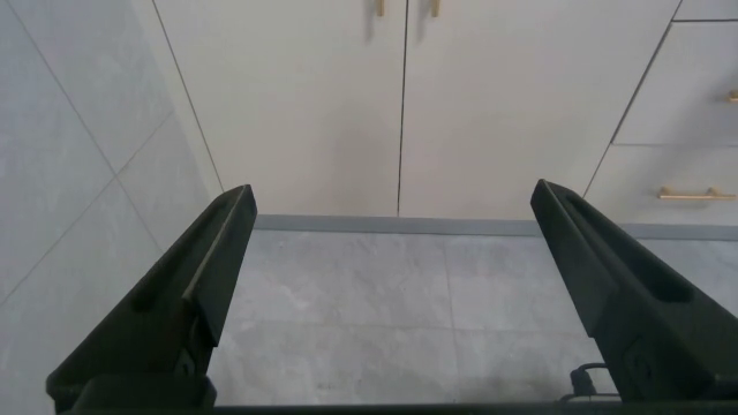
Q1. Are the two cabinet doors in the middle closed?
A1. Yes, they are closed.

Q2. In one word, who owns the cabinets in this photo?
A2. Unknown

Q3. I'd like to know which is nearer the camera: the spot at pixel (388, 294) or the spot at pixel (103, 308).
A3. the spot at pixel (103, 308)

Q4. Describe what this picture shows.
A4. Two dark gripper fingers frame a view of a grey tiled floor and pale cabinets with gold-coloured handles.

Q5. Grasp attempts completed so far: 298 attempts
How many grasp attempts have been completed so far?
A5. 298 grasp attempts have been completed so far.

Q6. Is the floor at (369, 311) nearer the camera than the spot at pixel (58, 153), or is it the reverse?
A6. the spot at pixel (58, 153)

